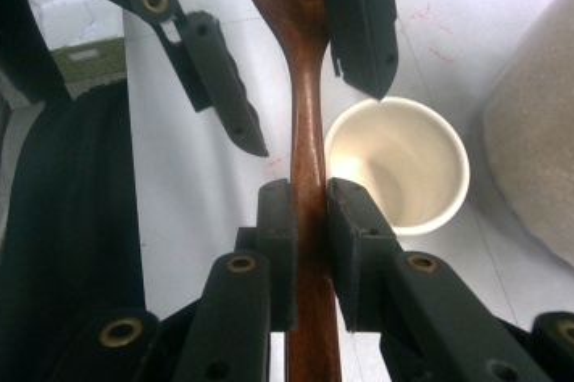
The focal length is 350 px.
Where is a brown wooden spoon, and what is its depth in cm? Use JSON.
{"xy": [294, 13], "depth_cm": 9.6}
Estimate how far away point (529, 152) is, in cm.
16.6
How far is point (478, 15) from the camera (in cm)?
25.8
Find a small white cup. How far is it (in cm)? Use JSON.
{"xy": [394, 147], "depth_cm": 18.3}
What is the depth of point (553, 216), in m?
0.165
